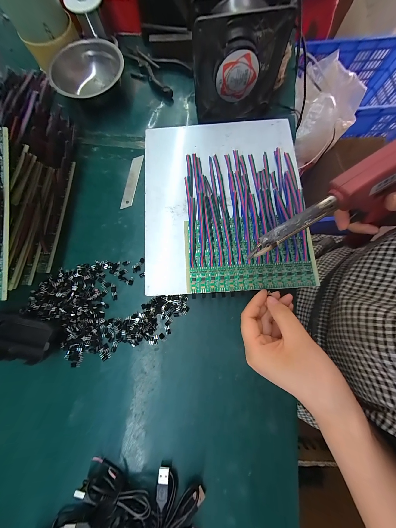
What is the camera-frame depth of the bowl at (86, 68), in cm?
31.7
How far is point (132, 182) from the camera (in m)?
0.29
